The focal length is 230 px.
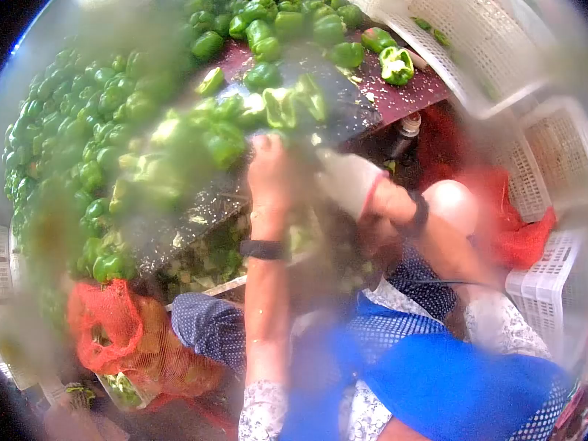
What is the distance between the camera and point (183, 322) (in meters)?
0.36

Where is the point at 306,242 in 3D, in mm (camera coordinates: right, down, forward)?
(26, 48, 496)

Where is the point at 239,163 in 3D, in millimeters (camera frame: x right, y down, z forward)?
(-108, -112, 431)

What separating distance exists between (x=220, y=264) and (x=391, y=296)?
0.40 metres

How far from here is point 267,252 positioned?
30.6 cm

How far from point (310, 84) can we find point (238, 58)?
0.28 m

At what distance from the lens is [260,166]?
0.32 metres

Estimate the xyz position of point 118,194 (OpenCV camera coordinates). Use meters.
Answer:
(-0.451, -0.070, 0.447)

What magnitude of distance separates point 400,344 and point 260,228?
0.816 ft

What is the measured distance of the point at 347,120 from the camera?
0.42 meters

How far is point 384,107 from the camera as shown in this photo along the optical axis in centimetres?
42.7

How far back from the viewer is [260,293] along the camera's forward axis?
0.966ft

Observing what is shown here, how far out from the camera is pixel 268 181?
30.9 centimetres

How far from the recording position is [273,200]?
0.31 meters

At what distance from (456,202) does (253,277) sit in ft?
1.11

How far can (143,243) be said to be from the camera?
45.2 centimetres
